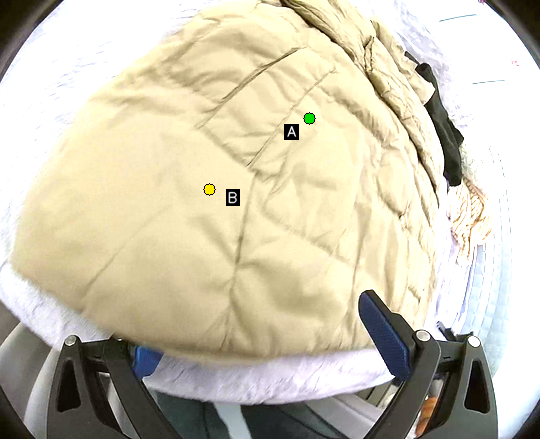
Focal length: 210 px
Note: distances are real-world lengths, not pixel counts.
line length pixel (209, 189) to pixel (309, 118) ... 9.2 cm.
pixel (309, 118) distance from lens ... 13.3 cm.
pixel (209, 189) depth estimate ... 9.6 cm.
